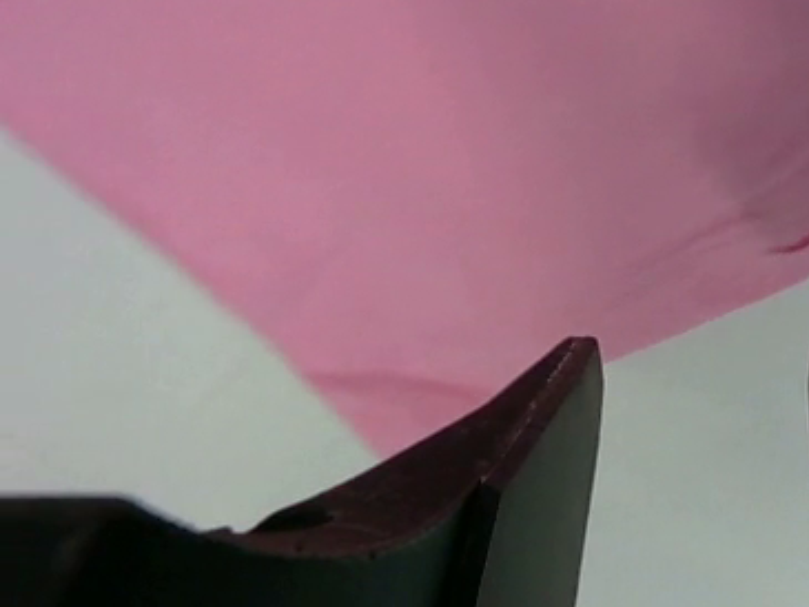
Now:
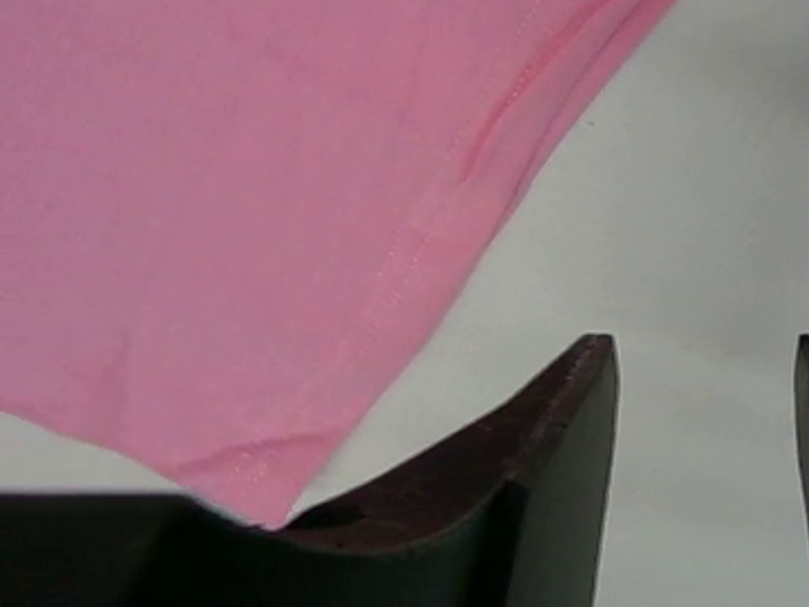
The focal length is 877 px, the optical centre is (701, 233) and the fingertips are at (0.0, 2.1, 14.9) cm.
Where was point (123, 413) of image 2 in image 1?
[298, 302]
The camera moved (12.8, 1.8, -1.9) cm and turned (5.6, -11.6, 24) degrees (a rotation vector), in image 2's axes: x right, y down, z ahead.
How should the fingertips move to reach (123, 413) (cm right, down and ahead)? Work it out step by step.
In image 1: (298, 302)
Lens distortion: small
Corrected for the turn = (298, 302) rotated by (-5.6, 11.6, -24) degrees = (563, 496)
Disparity in x = 563 - 123 = 440 px
Pixels from centre = 563 - 701 = -138 px
Depth = (focal length * move right - pixels from centre * move ahead) / disparity = (877 * 12.8 - (-138) * (-1.9)) / 440 = (11225.6 - 262.2) / 440 = 10963.4 / 440 = 24.9 cm
Right of the camera ~ -16.7 cm
Down from the camera ~ 5.2 cm
Offset = (right, down, depth) - fingertips = (-16.7, 5.2, 24.9) - (0.0, 2.1, 14.9) = (-16.7, 3.1, 10.0) cm
Would the fingertips close on that exact spot? no
